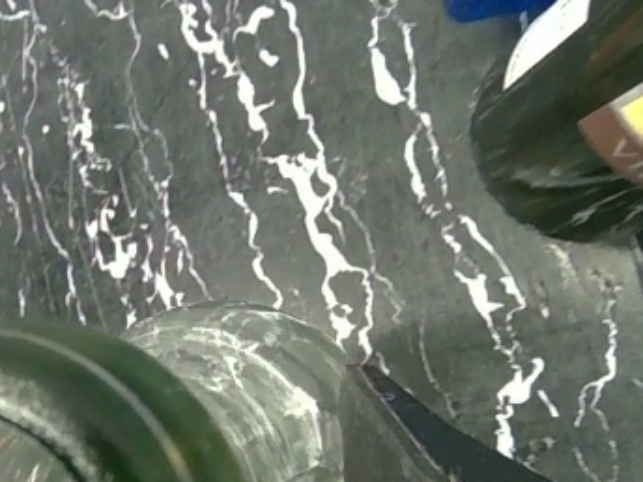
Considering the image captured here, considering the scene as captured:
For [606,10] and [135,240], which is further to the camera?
[135,240]

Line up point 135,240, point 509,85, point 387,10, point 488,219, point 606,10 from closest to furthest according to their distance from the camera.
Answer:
point 606,10, point 509,85, point 488,219, point 387,10, point 135,240

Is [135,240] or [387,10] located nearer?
[387,10]

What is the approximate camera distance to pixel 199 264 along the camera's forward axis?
1.354 ft

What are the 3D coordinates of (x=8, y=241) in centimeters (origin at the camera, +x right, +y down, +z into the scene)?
(-20.0, 0.0, 49.6)

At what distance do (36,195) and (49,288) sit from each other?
59 millimetres

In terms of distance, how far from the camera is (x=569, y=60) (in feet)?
0.718

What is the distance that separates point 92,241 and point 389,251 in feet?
0.619

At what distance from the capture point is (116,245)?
445 millimetres

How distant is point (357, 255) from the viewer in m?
0.364

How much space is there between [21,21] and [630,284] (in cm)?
38.2

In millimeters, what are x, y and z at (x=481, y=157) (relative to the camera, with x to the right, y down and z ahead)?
(50, -27, 272)

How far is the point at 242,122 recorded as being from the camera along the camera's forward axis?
0.399 metres

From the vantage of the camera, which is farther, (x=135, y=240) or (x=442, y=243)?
(x=135, y=240)

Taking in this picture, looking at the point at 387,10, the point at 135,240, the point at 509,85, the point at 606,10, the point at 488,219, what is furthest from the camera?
the point at 135,240

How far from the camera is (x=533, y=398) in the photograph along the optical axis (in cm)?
32.3

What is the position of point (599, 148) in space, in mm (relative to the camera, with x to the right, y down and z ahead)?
(69, -23, 217)

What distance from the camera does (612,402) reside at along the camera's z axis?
1.012ft

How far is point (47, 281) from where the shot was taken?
0.477 meters

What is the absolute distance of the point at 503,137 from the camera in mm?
256

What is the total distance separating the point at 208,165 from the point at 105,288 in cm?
10.0

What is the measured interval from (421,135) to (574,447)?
0.137 metres

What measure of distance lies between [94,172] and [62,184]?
0.028 metres
